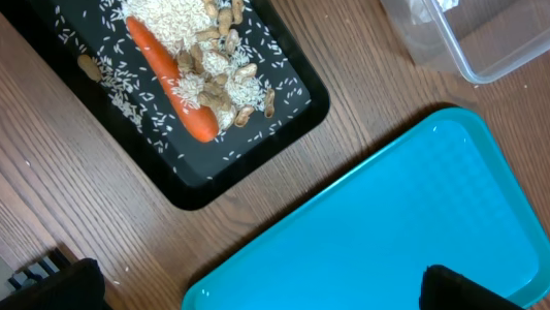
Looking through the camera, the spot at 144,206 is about 367 mm away.
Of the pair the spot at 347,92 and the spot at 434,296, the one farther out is the spot at 347,92.
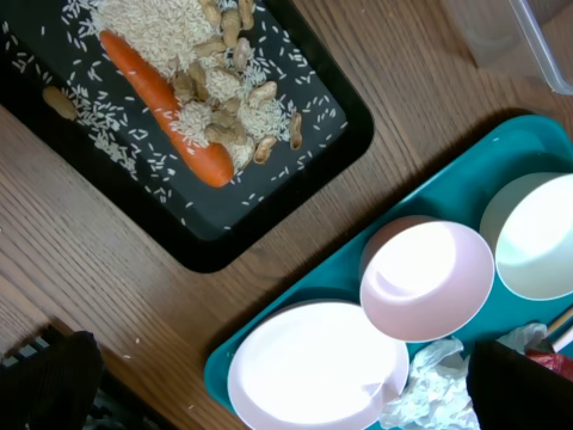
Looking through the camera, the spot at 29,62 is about 275 mm away.
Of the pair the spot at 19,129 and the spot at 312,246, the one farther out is the spot at 312,246.
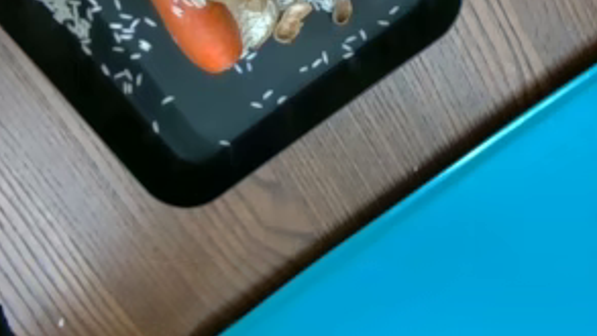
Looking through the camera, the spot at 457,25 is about 353 mm away.
